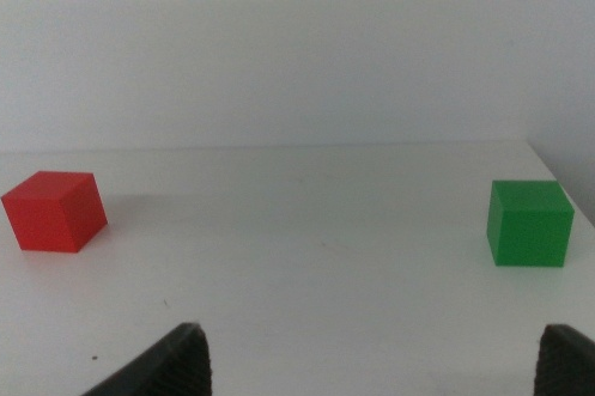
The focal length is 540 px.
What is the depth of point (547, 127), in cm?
62.8
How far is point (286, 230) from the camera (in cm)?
48.0
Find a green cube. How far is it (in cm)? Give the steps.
Position in the image: (529, 224)
Opposite edges: (529, 265), (531, 180)
Span in pixels = sqrt((531 - 529)^2 + (265 - 180)^2) = 85 px
True span ≈ 6.8 cm
Distance = focal length * true span / span in pixels = 540 * 6.8 / 85 = 43.2 cm
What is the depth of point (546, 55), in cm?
58.8
